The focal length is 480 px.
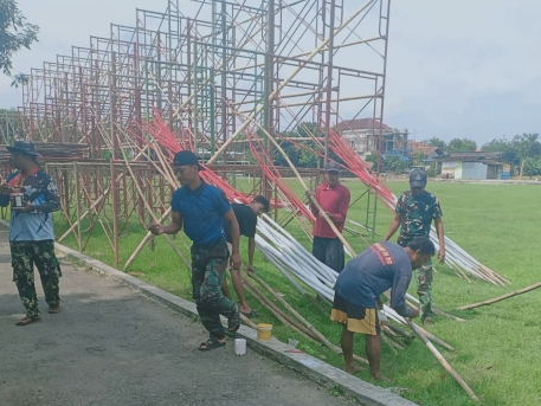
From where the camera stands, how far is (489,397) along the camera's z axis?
352cm

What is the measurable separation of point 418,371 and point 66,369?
2829 millimetres

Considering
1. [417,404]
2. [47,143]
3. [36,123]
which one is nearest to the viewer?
[417,404]

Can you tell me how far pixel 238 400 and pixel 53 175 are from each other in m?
11.9

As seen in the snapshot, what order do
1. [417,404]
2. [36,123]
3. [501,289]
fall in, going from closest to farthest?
[417,404] < [501,289] < [36,123]

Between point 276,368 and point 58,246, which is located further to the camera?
point 58,246

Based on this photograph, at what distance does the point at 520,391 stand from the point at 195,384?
2.49m

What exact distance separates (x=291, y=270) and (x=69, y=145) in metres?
8.37

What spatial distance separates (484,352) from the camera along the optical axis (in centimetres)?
440

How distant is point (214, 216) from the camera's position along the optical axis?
409cm

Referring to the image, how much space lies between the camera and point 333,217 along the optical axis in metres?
5.82

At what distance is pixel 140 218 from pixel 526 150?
2857 inches

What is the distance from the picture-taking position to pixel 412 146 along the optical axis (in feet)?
254

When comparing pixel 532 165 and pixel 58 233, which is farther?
pixel 532 165

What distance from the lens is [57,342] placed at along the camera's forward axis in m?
4.39

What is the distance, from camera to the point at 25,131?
1909 centimetres

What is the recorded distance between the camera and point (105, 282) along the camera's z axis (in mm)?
6684

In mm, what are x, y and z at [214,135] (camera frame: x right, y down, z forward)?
(-1007, -1230, 8767)

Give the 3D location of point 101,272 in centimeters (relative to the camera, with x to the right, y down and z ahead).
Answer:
(-248, 103, 715)

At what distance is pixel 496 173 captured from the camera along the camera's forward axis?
200 feet

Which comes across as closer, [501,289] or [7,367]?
[7,367]

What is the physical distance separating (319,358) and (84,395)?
1.83 m

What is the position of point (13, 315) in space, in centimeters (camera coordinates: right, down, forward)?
(-269, 118, 516)
